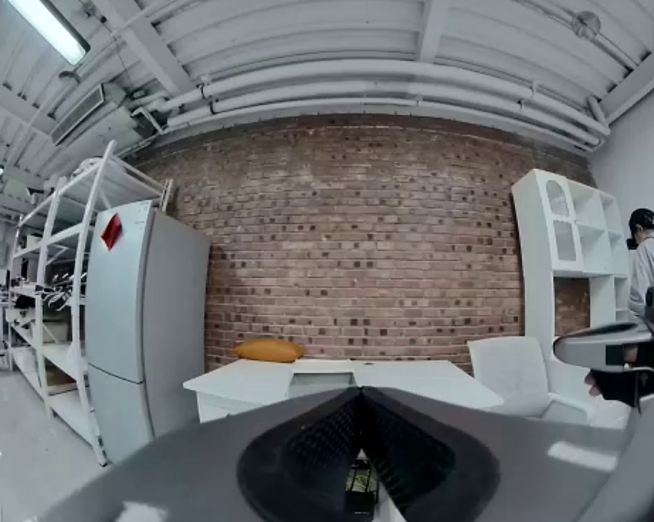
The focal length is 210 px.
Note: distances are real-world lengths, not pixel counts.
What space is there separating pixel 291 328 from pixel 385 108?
180.2 cm

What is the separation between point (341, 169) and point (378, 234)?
1.801ft

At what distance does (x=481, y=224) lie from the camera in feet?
4.095

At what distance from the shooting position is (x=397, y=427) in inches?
2.61

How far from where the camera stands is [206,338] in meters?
1.370

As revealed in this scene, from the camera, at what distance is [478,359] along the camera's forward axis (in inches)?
33.12

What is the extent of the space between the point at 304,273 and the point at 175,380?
0.984m

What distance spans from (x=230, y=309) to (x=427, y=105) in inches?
81.48

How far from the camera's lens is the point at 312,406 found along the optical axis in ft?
0.258

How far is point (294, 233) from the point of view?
4.653 feet

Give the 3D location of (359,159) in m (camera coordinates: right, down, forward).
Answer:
(0.217, -0.734, 1.474)

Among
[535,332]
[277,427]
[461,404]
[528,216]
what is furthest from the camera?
[528,216]

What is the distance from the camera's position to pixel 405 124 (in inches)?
59.24

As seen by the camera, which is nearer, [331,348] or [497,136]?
[331,348]

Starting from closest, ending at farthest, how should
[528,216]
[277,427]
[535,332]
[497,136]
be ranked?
[277,427] < [535,332] < [528,216] < [497,136]

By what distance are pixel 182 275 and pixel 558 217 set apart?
2.312 m

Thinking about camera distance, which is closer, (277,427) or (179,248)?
(277,427)

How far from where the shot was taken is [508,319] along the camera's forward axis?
3.567 ft

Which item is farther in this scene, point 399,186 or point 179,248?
point 399,186

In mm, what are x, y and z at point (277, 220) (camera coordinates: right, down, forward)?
(-336, -274, 1457)

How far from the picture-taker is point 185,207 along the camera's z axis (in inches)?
63.72

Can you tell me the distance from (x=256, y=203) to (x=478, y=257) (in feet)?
5.171

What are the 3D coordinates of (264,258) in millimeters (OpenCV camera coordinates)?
(-410, -17, 1413)
